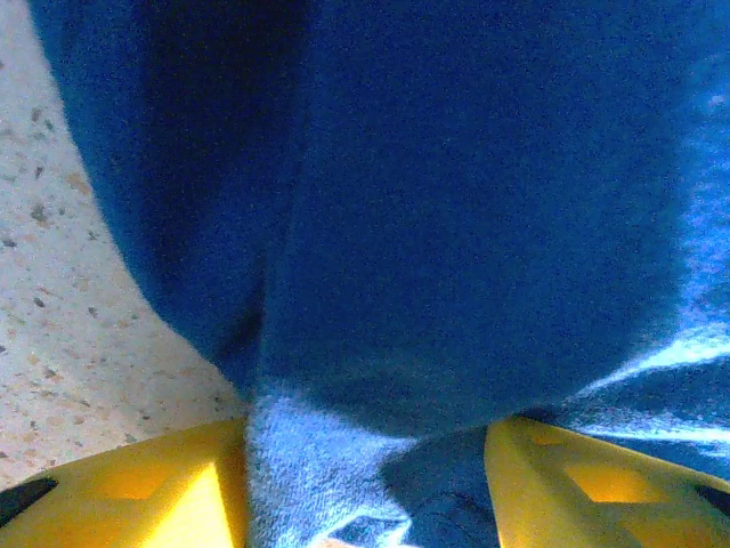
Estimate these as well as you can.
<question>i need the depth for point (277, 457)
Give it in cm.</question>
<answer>about 7.7 cm</answer>
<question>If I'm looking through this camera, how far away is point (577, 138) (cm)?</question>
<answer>about 6.1 cm</answer>
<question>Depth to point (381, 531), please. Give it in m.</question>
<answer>about 0.101 m</answer>
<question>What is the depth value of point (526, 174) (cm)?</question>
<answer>about 6.2 cm</answer>
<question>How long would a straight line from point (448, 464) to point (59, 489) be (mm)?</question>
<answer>about 69 mm</answer>
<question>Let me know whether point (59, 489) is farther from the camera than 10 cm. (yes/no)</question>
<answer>no</answer>
